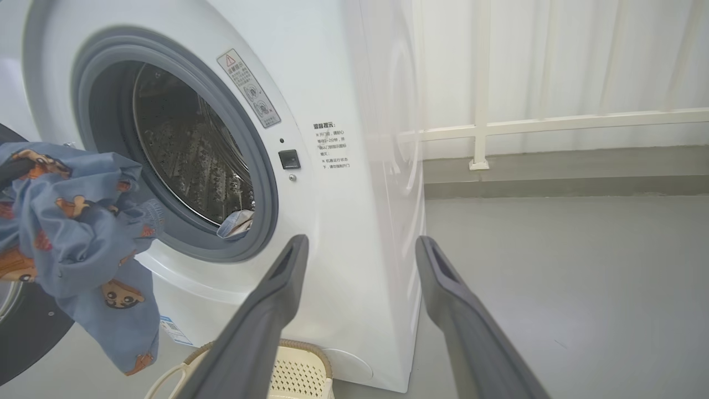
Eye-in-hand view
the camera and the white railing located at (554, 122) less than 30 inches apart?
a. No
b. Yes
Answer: a
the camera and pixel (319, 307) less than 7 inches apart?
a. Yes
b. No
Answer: b
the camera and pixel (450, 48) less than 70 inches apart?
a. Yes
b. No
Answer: a
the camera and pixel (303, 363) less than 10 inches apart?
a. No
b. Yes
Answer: a
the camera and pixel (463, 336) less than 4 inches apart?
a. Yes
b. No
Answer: a
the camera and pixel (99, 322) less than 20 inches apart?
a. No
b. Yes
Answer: b
